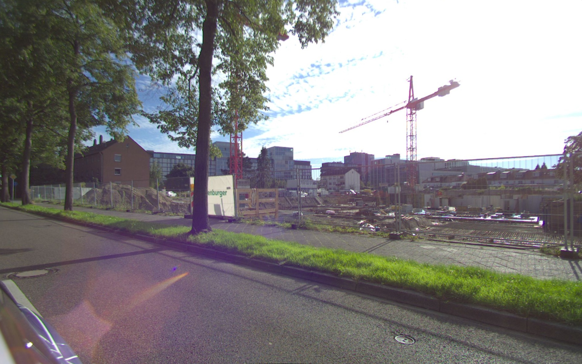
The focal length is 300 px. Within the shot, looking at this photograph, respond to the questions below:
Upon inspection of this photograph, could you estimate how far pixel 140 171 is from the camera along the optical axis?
216ft

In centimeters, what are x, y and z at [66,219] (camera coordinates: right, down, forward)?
(-1096, 188, 1505)

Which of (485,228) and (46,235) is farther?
(485,228)

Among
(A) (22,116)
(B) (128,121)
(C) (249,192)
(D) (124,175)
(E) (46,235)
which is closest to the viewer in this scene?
(E) (46,235)

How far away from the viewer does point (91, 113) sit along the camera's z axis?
773 inches

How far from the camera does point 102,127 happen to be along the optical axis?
2093 centimetres

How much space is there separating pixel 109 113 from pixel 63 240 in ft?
39.0

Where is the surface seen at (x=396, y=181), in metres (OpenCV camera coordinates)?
(3.00, 0.00, 8.21)

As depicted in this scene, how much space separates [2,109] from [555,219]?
166ft

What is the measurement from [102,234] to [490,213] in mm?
56534

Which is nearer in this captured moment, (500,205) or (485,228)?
(485,228)

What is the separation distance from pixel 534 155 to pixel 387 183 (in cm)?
321

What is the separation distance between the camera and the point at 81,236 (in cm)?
1041

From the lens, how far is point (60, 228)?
1272 cm

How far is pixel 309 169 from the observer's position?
1003 cm

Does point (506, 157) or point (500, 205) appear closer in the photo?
point (506, 157)

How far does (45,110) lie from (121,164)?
139 feet

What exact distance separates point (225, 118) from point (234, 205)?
3766mm

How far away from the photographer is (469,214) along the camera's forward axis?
4866 centimetres

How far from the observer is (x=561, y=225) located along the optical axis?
31783 millimetres

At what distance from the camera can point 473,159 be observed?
6971mm

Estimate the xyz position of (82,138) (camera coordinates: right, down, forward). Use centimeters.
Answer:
(-1875, -383, 2779)

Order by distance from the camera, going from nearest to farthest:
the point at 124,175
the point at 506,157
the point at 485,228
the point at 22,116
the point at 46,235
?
1. the point at 506,157
2. the point at 46,235
3. the point at 22,116
4. the point at 485,228
5. the point at 124,175
